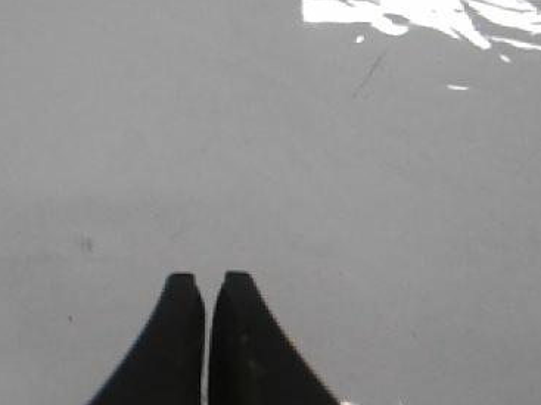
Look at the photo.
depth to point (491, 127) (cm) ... 20.0
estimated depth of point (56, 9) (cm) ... 20.2
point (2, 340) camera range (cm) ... 18.4
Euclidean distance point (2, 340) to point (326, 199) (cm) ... 9.0
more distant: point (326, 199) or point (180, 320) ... point (326, 199)
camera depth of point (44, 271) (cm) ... 18.8
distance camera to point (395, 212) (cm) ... 19.5
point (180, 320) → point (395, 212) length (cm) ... 10.9
